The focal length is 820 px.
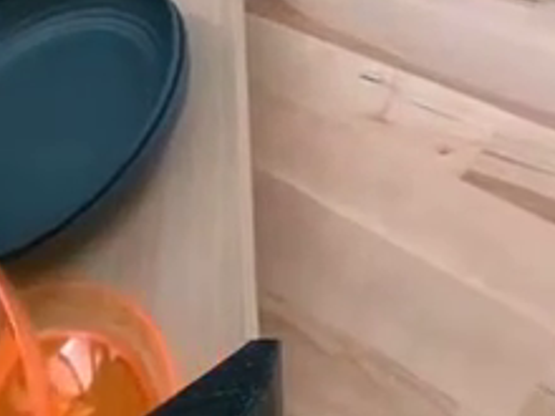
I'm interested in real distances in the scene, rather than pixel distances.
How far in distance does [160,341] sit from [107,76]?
16.2 cm

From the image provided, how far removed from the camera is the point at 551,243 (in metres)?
0.350

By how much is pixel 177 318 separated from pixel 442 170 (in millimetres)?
145

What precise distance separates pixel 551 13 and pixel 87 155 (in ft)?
0.820

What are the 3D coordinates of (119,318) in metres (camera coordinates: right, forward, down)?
(-0.067, 0.363, 0.048)

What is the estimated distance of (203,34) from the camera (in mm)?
466

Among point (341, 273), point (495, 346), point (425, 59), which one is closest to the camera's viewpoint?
point (495, 346)

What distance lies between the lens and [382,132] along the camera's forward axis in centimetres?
42.8

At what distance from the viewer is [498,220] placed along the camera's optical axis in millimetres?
369

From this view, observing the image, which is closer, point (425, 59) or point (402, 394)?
point (402, 394)

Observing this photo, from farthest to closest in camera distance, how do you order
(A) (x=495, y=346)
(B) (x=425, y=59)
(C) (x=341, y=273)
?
(B) (x=425, y=59) > (C) (x=341, y=273) > (A) (x=495, y=346)

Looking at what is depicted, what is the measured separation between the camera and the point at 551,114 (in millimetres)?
388

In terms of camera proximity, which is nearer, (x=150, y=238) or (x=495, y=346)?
(x=495, y=346)

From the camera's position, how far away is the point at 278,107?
47.3cm

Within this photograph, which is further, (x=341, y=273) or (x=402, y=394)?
(x=341, y=273)

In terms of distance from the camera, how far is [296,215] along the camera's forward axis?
0.422m

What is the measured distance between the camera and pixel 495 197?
37.6cm

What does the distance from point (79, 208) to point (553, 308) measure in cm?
21.1

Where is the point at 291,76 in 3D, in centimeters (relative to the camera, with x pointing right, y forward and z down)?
(0.9, 48.3, -7.6)

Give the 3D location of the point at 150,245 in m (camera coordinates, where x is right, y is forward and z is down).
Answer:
(-0.058, 0.390, 0.018)

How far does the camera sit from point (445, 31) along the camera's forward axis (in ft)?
1.475

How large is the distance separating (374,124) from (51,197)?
0.168 metres

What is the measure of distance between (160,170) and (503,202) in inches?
6.64
